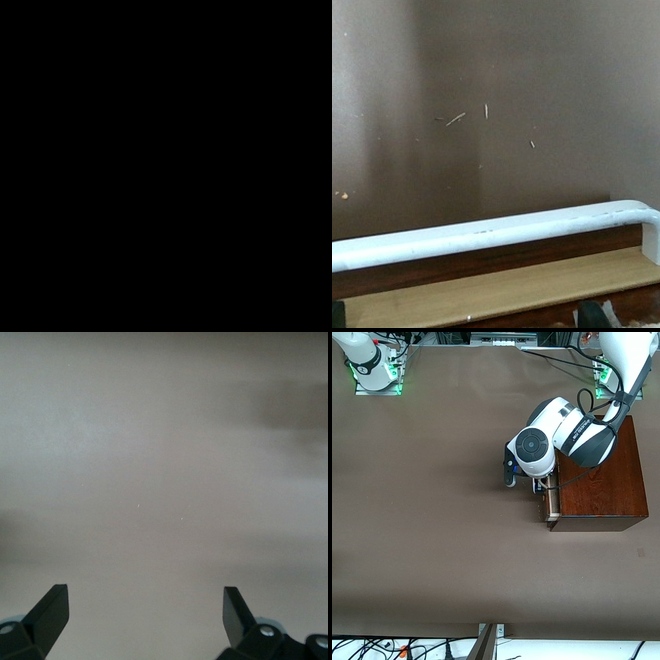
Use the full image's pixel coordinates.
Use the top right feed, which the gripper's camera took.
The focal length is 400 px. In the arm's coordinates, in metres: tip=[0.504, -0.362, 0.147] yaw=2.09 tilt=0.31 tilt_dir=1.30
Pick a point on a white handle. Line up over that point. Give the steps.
White handle: pixel (473, 239)
Spot straight below the gripper: (460, 306)
Error right in the image ≈ 0.005 m
Error up in the image ≈ 0.032 m
Image right, in the arm's axes = (cos(yaw), sin(yaw)) = (cos(2.09), sin(2.09)) = (-0.496, 0.868)
Image up, in the arm's axes = (-sin(yaw), cos(yaw)) = (-0.868, -0.496)
Move = error right * image right + error up * image up = 0.005 * (-0.496, 0.868) + 0.032 * (-0.868, -0.496) = (-0.030, -0.012) m
Target = tip + move = (0.504, -0.362) + (-0.030, -0.012) = (0.474, -0.374) m
Distance to move = sqrt((-0.030)^2 + (-0.012)^2) = 0.032 m
Already lined up (within 0.02 m)? 0.032 >= 0.02, so no
